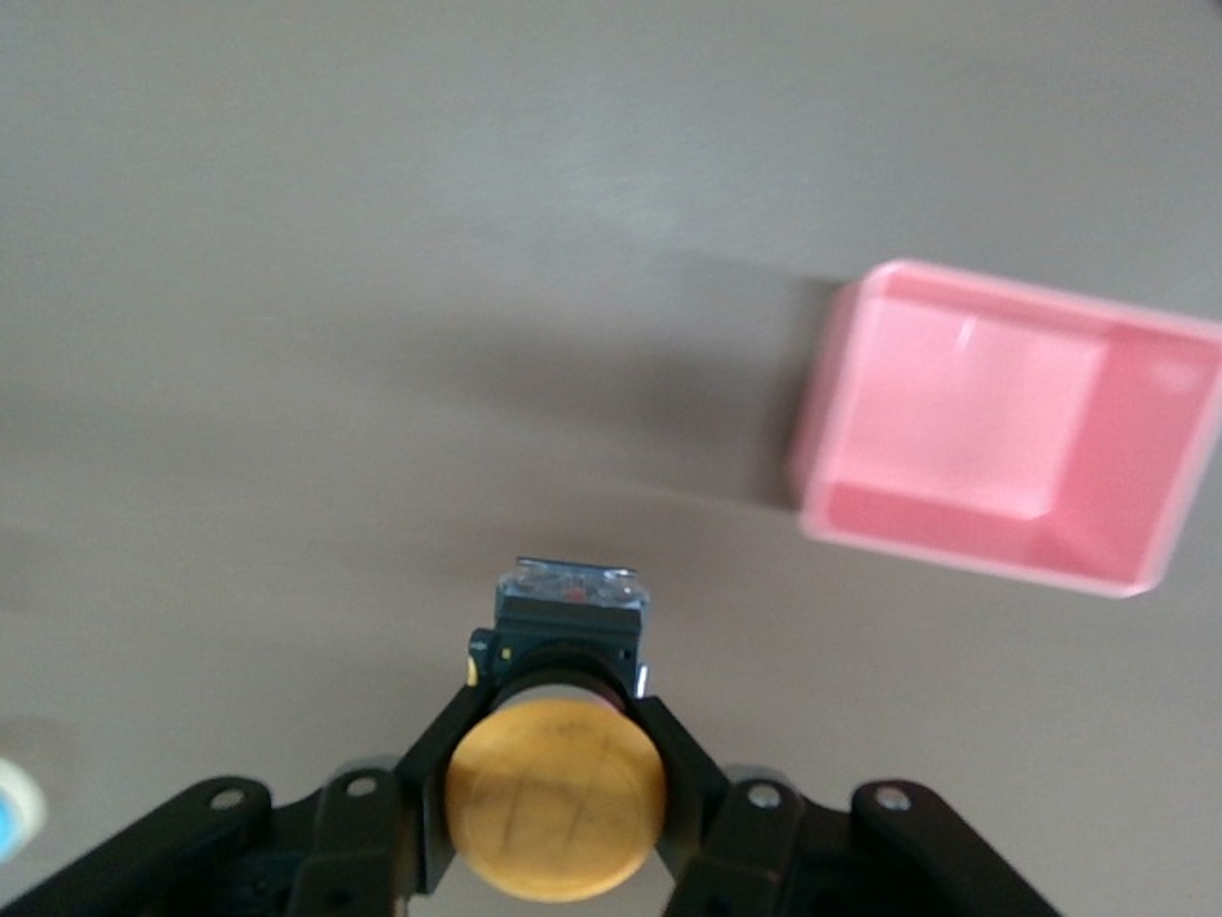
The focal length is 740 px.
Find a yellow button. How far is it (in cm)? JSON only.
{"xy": [558, 782], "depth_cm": 12.1}
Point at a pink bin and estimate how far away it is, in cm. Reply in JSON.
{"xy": [1007, 428], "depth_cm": 35.2}
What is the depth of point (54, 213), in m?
0.332
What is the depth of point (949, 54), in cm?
31.4
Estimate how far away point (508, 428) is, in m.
0.354
